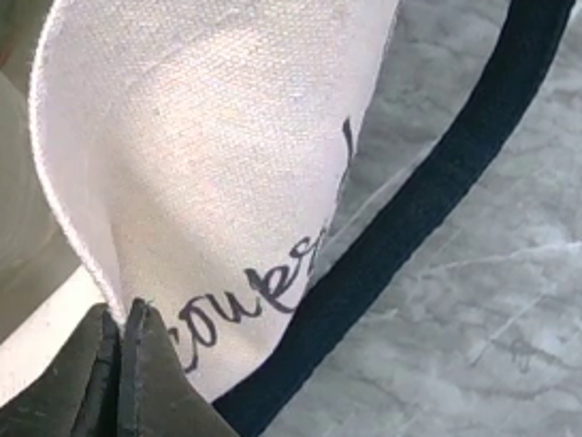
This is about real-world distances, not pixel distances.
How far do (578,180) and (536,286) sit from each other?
47 millimetres

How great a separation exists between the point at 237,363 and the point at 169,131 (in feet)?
0.17

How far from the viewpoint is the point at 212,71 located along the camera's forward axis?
136 mm

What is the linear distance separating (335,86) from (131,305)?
0.05 m

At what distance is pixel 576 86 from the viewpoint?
1.191ft

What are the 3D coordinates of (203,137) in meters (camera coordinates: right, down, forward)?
(-0.015, -0.014, 0.141)

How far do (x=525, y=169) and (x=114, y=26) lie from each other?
0.26m

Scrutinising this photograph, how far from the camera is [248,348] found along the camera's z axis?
165 millimetres

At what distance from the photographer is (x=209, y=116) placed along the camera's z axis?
0.459 ft

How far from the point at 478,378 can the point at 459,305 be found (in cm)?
3.1

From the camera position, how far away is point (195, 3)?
128mm

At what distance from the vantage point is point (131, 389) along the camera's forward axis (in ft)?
0.33

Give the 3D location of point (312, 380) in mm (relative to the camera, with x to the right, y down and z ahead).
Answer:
(7, 65, 343)

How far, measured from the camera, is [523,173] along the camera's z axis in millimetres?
359

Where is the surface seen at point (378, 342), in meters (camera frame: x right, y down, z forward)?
(0.034, 0.050, 0.348)

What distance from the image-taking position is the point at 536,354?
1.182 ft

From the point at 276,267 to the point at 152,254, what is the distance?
0.02 m

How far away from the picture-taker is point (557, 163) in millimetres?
362
